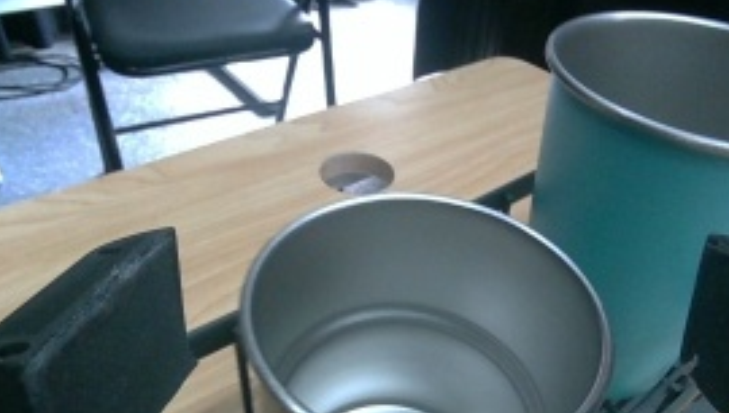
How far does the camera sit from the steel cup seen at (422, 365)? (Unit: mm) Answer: 169 mm
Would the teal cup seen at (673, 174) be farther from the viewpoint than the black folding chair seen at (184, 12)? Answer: nope
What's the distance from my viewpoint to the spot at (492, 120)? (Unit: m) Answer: 0.466 m
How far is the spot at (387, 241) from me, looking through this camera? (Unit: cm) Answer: 15.9 cm
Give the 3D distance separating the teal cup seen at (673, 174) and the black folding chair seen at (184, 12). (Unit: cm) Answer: 106.9 cm
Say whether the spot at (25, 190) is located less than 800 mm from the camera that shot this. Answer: nope
